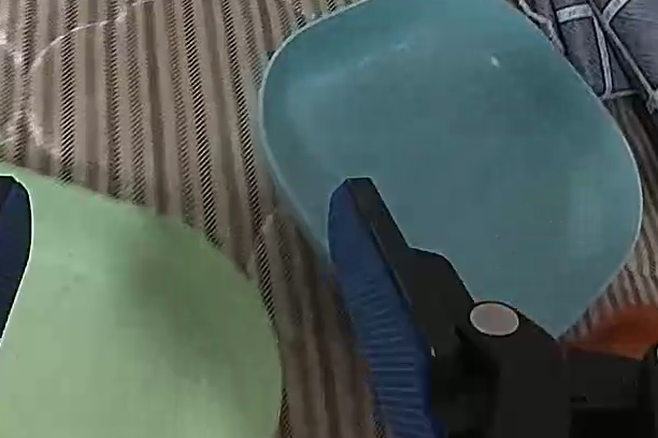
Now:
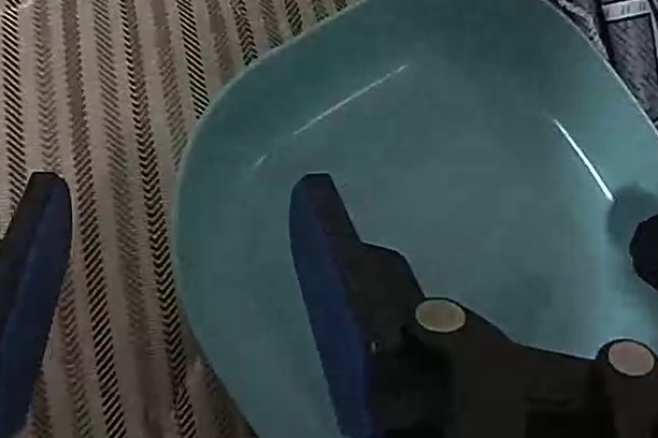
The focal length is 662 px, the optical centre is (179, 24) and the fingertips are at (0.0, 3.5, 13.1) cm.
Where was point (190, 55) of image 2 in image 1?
[265, 35]
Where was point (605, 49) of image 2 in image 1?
[561, 45]
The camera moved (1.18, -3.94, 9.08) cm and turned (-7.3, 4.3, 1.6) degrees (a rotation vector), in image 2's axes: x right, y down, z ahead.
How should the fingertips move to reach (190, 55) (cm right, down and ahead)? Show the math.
In image 1: (265, 35)
Lens distortion: small
Corrected for the turn = (265, 35) rotated by (7.3, -4.3, -1.6) degrees = (214, -51)
Shift in y = -51 - 55 = -106 px
Pixels from centre = -51 - 24 = -75 px
Depth = (focal length * move down - pixels from centre * move ahead) / shift = (662 * (-3.94) - (-75) * 9.08) / (-106) = (-2608.28 - (-681)) / (-106) = -1927.28 / (-106) = 18.2 cm
Right of the camera = (x - centre x) * depth / focal length = (190 - 179) * 18.2 / 662 = 0.3 cm
Down from the camera = (y - centre y) * depth / focal length = (55 - 24) * 18.2 / 662 = 0.9 cm
Offset = (right, down, depth) - fingertips = (0.3, 0.9, 18.2) - (0.0, 3.5, 13.1) = (0.3, -2.6, 5.1) cm
If I closed now, would that point be between the fingertips? no
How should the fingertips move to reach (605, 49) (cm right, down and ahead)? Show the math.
In image 1: (561, 45)
Lens distortion: large, but it mostly cancels out here
Corrected for the turn = (561, 45) rotated by (7.3, -4.3, -1.6) degrees = (498, -48)
Shift in x = 498 - 605 = -107 px
Pixels from centre = 498 - 179 = 319 px
Depth = (focal length * move right - pixels from centre * move ahead) / shift = (662 * 1.18 - 319 * 9.08) / (-107) = (781.16 - 2896.52) / (-107) = -2115.36 / (-107) = 19.8 cm
Right of the camera ~ 15.0 cm
Down from the camera ~ 0.9 cm
Offset = (right, down, depth) - fingertips = (15.0, 0.9, 19.8) - (0.0, 3.5, 13.1) = (15.0, -2.6, 6.7) cm
If I closed now, would that point be between the fingertips? no
